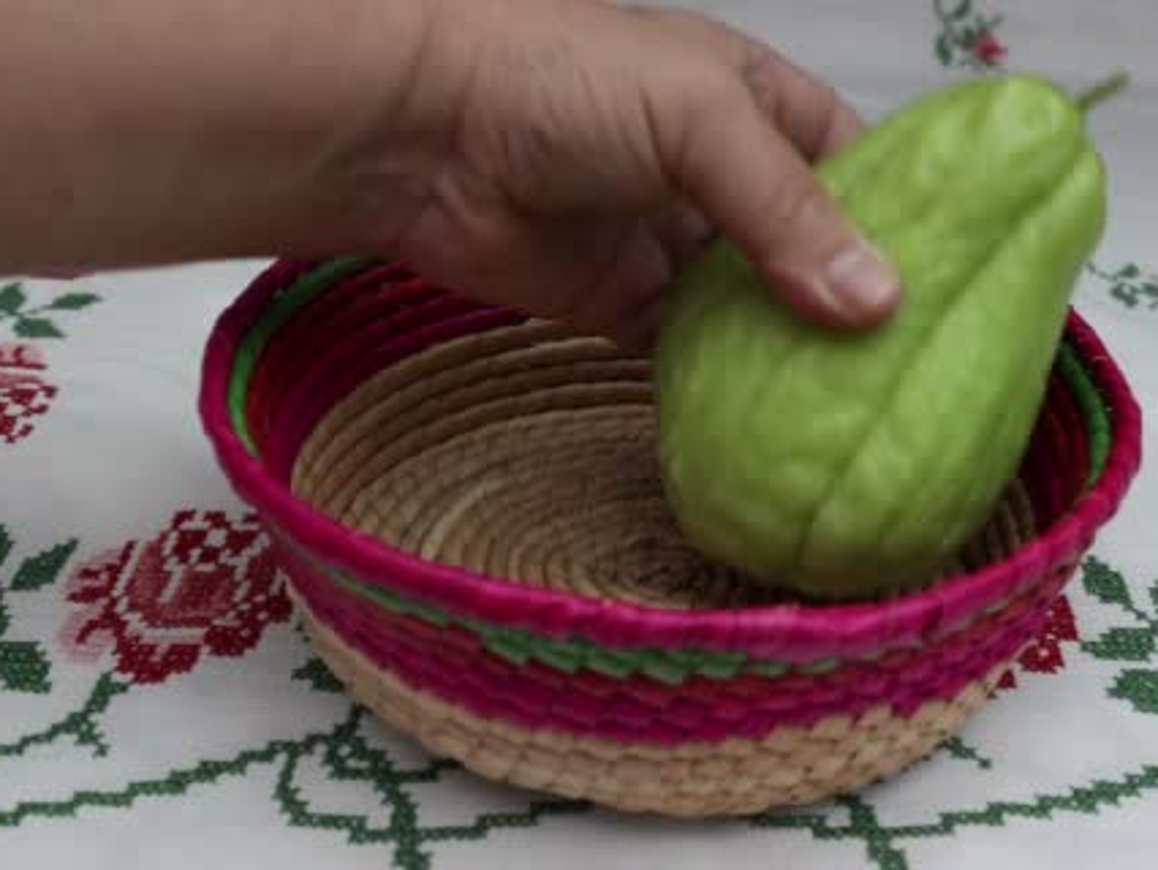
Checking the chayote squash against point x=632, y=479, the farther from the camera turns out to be point x=632, y=479.
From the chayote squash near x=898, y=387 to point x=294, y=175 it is 16.8 centimeters.
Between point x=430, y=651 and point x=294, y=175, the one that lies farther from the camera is point x=294, y=175.
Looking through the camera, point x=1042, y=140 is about 59.2 centimeters away.
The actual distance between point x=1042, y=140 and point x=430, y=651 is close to 18.4 centimeters.
